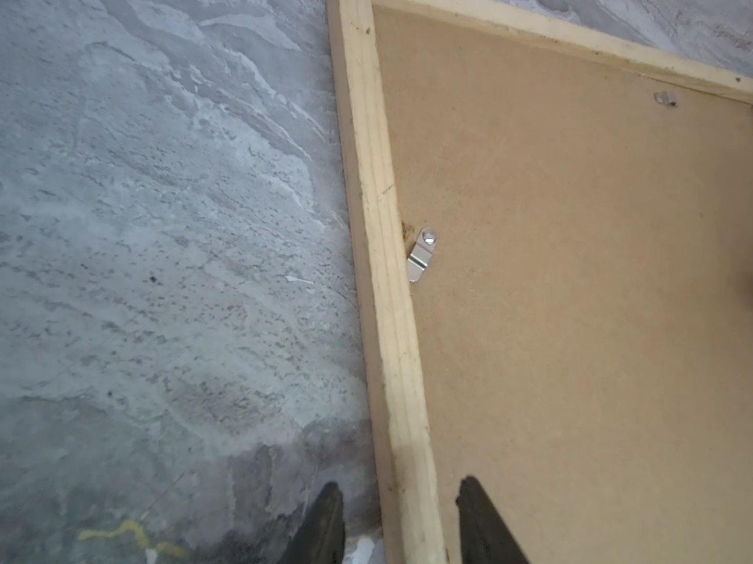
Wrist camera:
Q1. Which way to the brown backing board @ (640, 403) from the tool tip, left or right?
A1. Right!

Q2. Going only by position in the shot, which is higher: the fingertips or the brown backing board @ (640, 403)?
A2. The brown backing board @ (640, 403) is higher in the shot.

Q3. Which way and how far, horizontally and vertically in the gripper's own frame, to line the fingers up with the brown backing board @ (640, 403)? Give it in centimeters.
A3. Shift 12 cm to the right and 3 cm down.

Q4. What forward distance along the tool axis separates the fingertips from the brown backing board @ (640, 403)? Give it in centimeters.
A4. 7 cm.

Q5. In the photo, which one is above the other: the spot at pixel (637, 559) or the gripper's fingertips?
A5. In the photo, the gripper's fingertips are above the spot at pixel (637, 559).

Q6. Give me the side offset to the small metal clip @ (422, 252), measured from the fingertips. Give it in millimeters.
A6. About 10 mm to the right, I think.

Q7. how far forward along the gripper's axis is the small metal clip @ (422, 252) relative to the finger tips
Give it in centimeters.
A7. 7 cm ahead.

